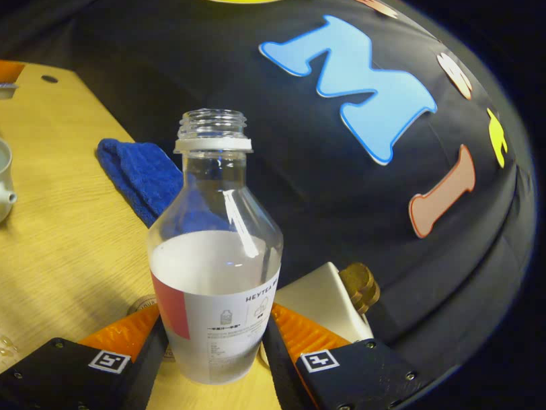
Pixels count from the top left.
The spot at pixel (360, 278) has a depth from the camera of 0.291m.
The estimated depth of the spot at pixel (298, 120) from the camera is 0.350m.
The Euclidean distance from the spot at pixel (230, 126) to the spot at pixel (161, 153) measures 0.371m.
